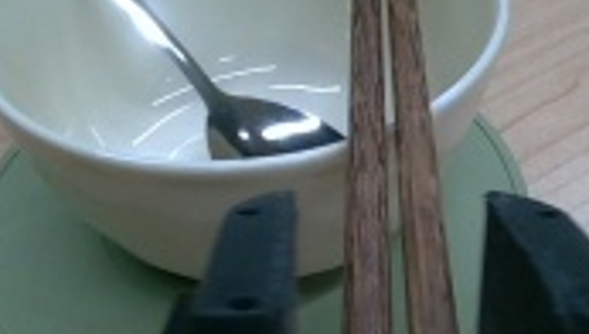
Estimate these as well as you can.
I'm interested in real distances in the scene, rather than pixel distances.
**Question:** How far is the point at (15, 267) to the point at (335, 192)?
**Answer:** approx. 0.111 m

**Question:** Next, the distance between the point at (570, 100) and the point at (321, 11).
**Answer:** approx. 0.092 m

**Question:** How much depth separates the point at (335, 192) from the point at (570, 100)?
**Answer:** approx. 0.117 m

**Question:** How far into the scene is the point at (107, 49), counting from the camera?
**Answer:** approx. 0.211 m

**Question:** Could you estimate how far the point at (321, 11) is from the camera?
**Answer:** approx. 0.223 m

